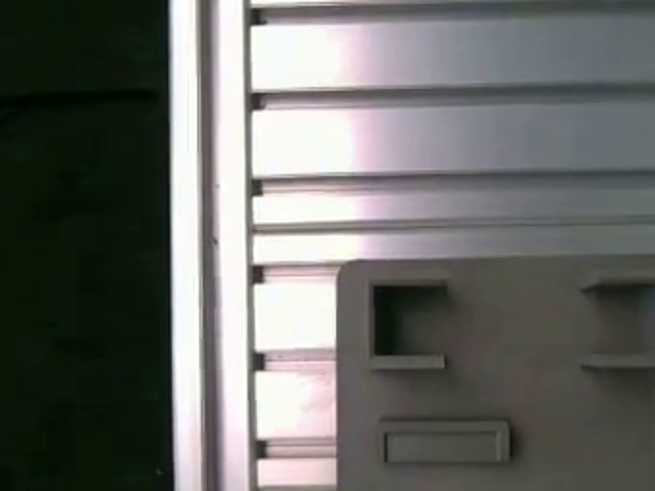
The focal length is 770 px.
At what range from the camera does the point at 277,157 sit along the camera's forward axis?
0.36 m

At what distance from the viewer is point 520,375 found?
0.33m

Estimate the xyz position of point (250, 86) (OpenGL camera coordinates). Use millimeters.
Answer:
(-35, 73, -369)

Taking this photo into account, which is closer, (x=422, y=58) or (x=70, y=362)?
(x=422, y=58)

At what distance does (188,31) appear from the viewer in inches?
14.69

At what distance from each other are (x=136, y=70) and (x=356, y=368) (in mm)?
1026

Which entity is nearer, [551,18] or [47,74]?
[551,18]

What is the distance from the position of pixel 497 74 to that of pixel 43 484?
3.560ft

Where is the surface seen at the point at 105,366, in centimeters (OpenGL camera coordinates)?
(-33.9, -18.7, -121.1)

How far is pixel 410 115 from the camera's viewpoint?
35.8cm

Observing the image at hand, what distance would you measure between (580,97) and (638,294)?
0.10 m

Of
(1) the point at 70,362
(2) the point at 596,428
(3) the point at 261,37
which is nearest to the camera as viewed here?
(2) the point at 596,428

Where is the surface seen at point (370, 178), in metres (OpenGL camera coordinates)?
(0.020, 0.030, -0.358)

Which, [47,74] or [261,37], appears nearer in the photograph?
[261,37]

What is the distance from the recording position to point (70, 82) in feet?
4.19

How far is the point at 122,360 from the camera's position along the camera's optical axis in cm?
120.8

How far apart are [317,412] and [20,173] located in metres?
1.05

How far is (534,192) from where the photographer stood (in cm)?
34.7

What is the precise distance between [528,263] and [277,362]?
0.402ft

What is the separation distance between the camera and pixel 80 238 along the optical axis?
4.079ft

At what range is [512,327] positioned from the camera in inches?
13.11

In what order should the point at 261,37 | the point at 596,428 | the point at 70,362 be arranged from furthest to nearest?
the point at 70,362
the point at 261,37
the point at 596,428

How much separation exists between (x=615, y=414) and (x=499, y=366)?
0.06m
